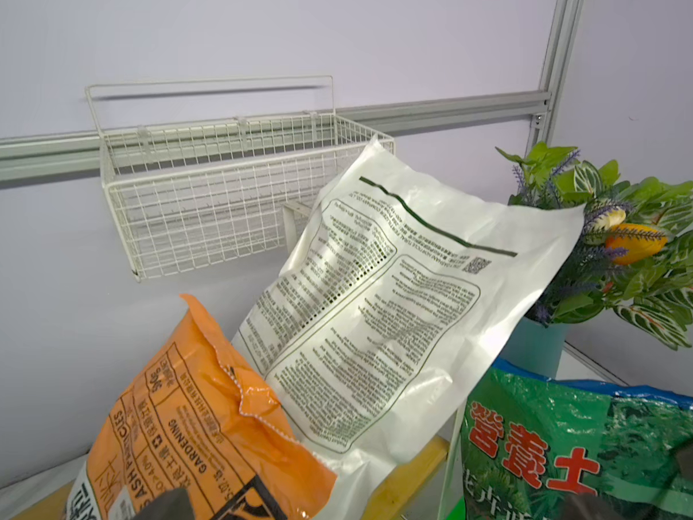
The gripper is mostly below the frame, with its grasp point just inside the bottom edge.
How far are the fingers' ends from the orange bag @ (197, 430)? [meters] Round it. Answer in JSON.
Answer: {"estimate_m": 0.13}
